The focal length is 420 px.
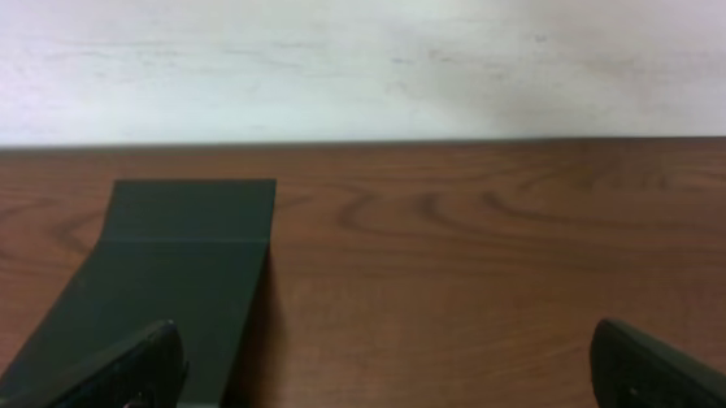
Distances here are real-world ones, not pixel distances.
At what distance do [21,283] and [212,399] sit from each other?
0.306 meters

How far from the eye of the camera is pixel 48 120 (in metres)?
0.517

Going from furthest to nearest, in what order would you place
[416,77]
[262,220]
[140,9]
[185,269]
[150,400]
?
[262,220], [185,269], [416,77], [140,9], [150,400]

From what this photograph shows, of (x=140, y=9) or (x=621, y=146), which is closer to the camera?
(x=140, y=9)

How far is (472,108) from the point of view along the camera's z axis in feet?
1.510

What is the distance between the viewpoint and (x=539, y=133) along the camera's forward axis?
0.496 meters

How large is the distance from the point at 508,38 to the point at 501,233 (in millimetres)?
207

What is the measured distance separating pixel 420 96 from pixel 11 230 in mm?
506

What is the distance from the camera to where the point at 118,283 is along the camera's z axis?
45.1 cm

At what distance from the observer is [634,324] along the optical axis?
0.419 meters

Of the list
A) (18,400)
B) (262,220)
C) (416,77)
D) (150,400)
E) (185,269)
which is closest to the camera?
(18,400)

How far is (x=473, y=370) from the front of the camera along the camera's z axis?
0.416 metres

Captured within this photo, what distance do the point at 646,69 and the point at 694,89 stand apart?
2.79 inches

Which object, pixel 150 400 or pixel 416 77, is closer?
pixel 150 400

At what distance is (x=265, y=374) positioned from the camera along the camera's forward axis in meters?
0.433

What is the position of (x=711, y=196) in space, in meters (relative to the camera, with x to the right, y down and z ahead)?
(0.398, -0.008, 0.460)

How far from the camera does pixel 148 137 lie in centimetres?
54.2

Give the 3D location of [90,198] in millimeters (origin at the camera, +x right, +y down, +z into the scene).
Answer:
(-331, -7, 523)

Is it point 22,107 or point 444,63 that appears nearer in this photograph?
point 444,63

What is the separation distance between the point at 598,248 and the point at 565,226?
0.133 feet

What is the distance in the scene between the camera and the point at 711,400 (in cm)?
5.9

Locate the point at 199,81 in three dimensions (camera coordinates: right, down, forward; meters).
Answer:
(-0.170, -0.128, 0.443)

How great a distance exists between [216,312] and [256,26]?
0.886 feet
